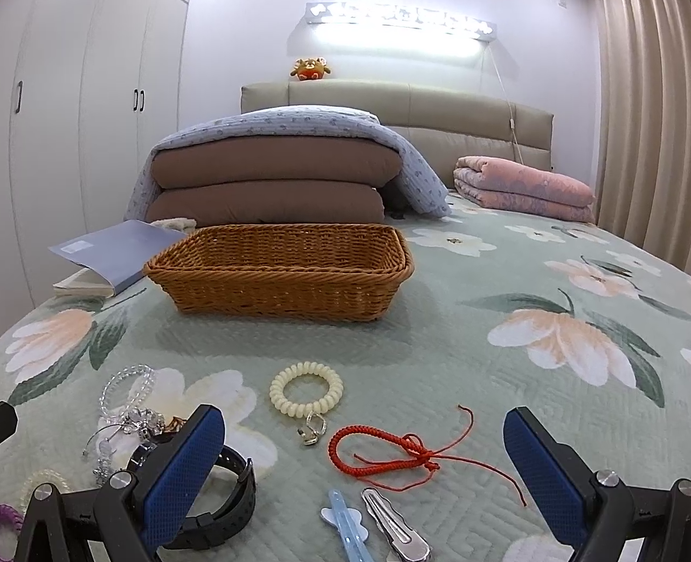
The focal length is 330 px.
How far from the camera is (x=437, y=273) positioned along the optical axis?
0.468 m

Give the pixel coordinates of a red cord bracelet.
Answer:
(389,453)

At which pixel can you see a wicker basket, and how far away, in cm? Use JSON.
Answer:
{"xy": [282, 278], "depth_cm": 28.3}

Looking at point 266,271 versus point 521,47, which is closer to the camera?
point 266,271

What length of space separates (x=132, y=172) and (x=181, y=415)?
1.732 meters

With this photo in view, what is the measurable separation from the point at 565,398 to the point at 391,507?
0.564ft

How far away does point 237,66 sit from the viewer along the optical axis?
5.552ft

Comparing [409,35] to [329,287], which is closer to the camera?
[329,287]

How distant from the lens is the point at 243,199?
73.4 cm

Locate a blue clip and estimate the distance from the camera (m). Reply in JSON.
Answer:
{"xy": [363, 558], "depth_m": 0.109}

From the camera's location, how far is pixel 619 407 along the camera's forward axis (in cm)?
19.2

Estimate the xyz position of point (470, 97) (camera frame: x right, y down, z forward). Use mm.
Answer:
(691, -1070, 1598)

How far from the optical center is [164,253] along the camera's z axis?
1.124ft

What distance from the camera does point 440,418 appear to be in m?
0.205

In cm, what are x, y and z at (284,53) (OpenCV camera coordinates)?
(-39.3, -140.6, 166.9)

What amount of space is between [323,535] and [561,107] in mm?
2511

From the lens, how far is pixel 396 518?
5.29 inches

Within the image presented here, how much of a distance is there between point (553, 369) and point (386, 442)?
0.176 m

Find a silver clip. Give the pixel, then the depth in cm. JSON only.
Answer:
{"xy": [398, 528], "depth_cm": 12.7}

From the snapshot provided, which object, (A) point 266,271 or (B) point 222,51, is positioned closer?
(A) point 266,271

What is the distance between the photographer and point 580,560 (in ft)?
0.108
